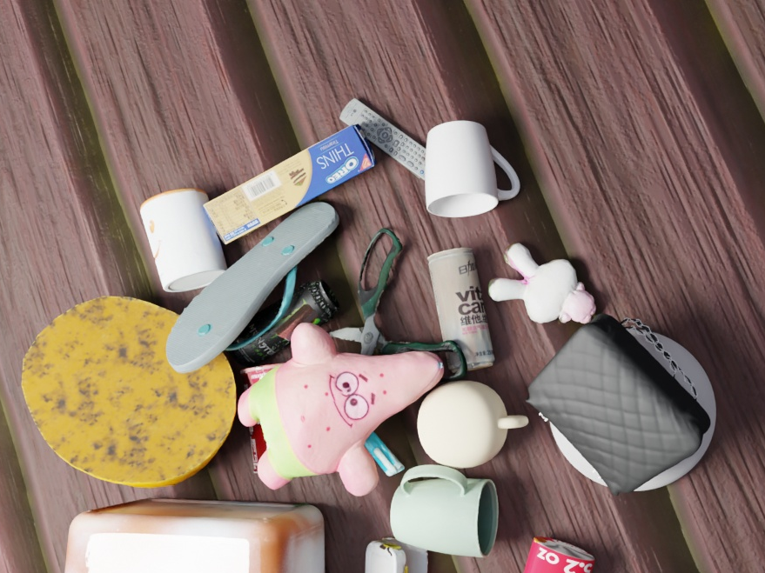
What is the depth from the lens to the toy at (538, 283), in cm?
89.7
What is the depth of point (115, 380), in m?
0.872
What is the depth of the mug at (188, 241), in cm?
97.1
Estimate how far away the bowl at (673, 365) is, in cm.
85.2
